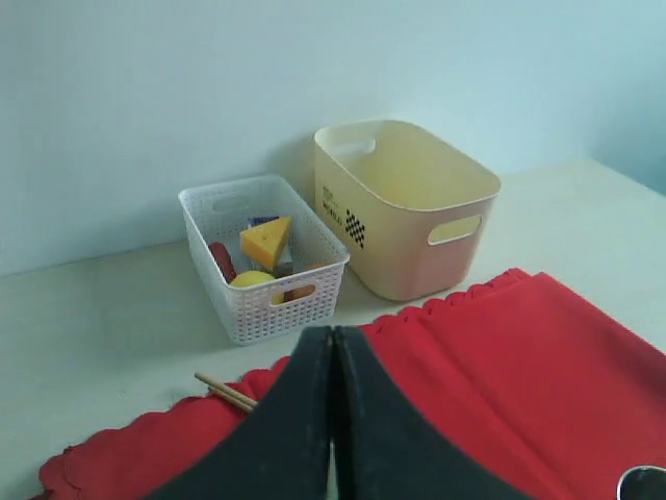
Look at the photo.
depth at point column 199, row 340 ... 568 millimetres
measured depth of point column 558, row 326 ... 619 millimetres
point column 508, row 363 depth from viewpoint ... 565 millimetres
